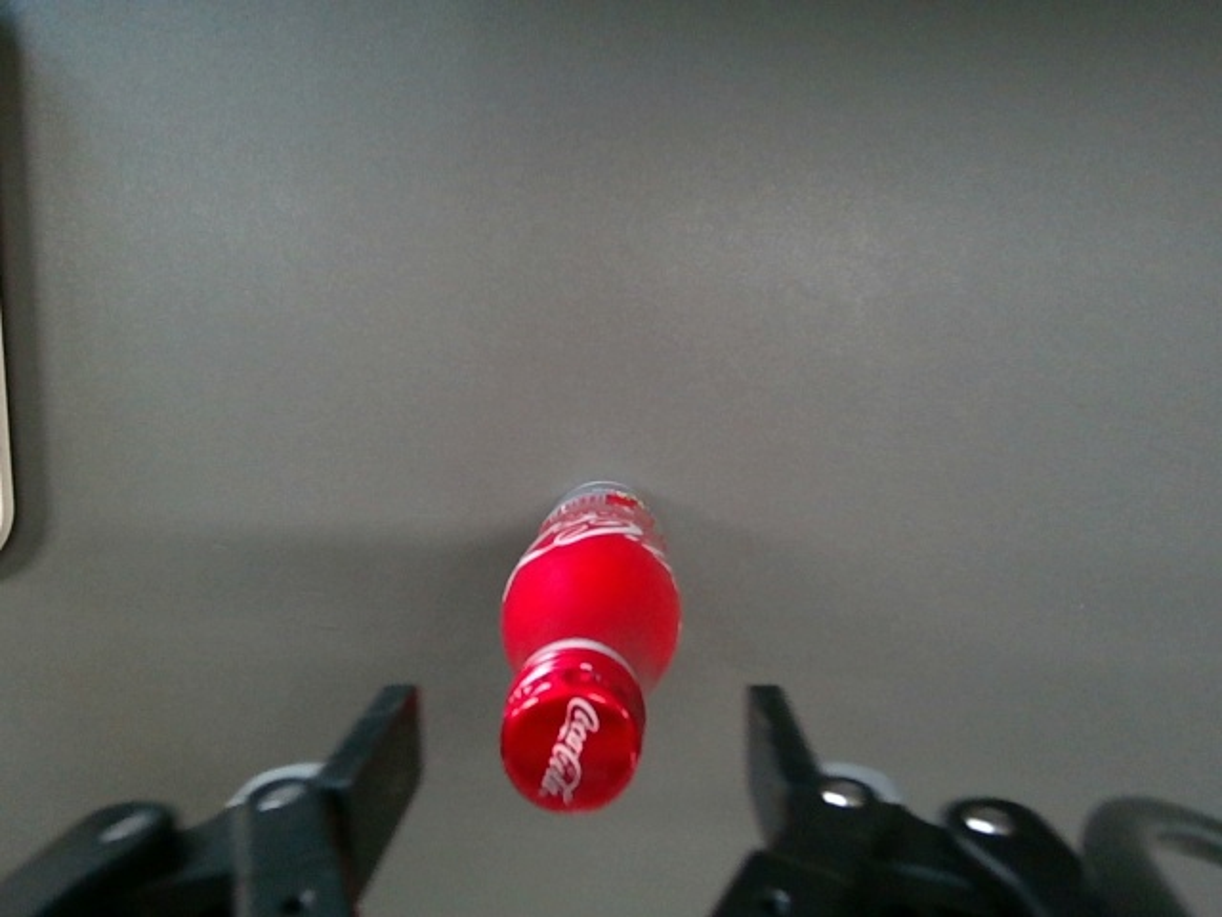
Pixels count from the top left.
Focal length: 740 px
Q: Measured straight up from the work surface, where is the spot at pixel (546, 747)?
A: 0.178 m.
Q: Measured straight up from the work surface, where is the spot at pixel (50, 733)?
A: 0.000 m.
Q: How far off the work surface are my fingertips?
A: 0.166 m.
